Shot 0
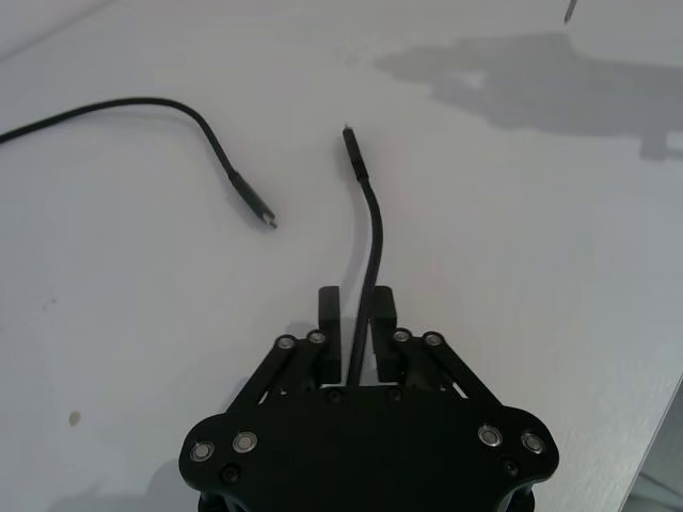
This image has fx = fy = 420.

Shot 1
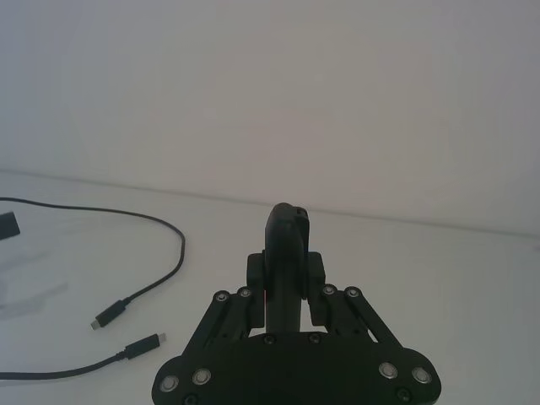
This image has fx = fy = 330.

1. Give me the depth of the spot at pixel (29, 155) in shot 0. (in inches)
10.8in
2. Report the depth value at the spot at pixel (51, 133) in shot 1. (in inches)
25.4in
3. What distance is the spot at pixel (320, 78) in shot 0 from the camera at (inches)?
11.3in
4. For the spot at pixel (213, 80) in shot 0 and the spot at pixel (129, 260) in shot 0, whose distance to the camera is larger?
the spot at pixel (213, 80) in shot 0
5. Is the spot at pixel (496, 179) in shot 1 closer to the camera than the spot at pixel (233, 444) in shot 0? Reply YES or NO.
NO
